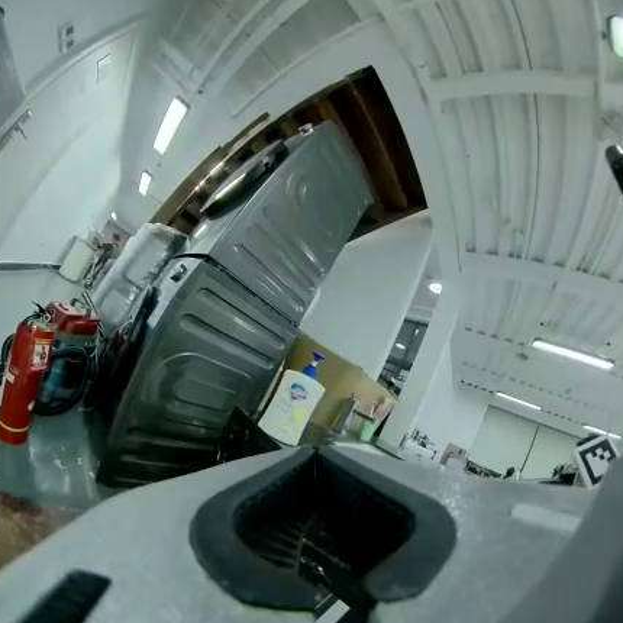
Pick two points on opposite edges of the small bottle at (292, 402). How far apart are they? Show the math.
Actual size: about 18.8 cm
Edge pixels: (275, 438), (315, 359)
Apparent size = sqrt((315 - 275)^2 + (438 - 359)^2) = 89 px
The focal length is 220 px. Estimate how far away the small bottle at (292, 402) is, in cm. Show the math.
Depth = focal length * actual size / apparent size = 220 * 18.8 / 89 = 46.5 cm
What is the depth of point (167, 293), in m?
0.588
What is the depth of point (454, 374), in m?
5.457
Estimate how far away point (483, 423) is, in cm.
469.4
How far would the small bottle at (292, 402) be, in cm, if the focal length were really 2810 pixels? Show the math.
Depth = focal length * actual size / apparent size = 2810 * 18.8 / 89 = 593.6 cm
